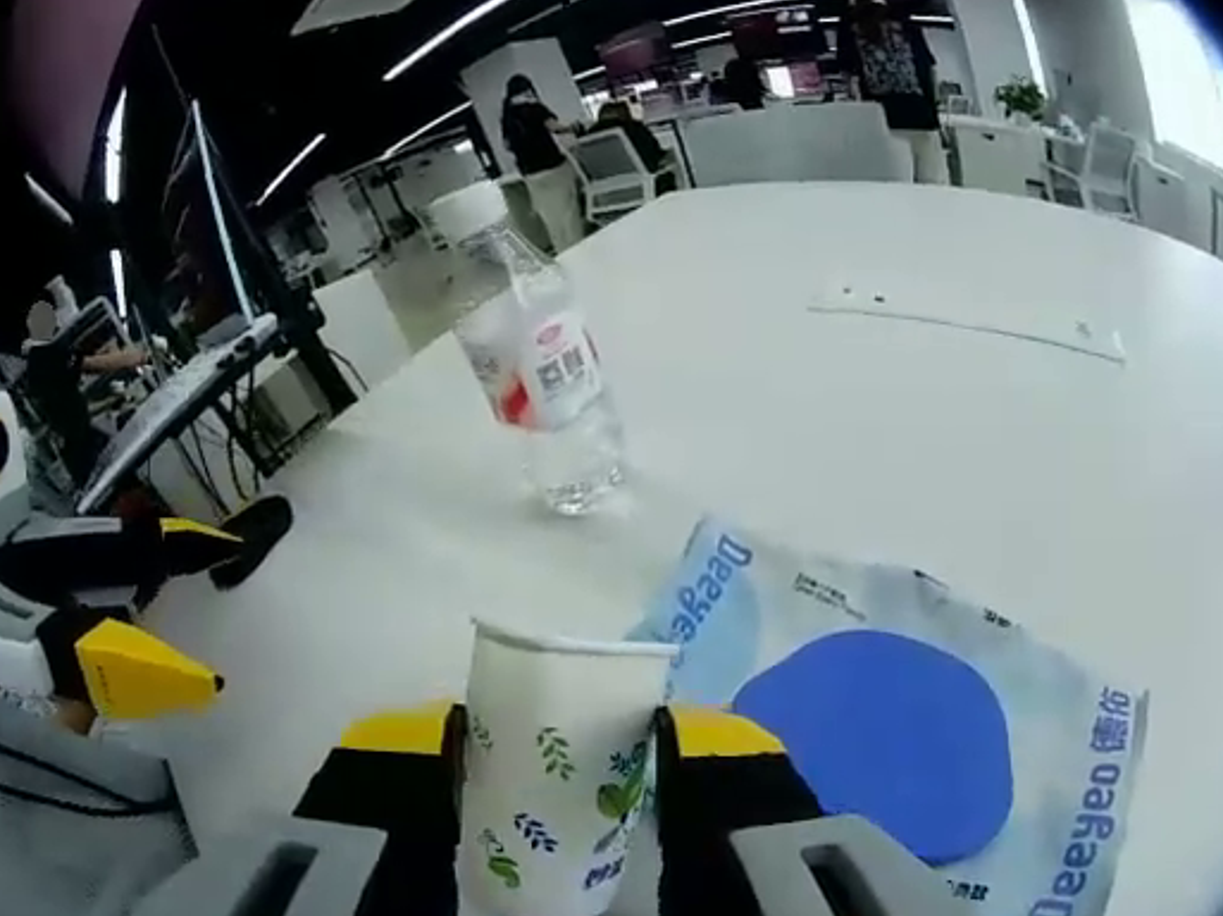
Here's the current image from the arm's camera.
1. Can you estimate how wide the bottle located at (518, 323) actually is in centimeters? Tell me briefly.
Around 6 centimeters, I'd say.
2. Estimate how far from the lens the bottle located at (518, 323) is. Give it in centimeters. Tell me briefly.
I'd say 21 centimeters.
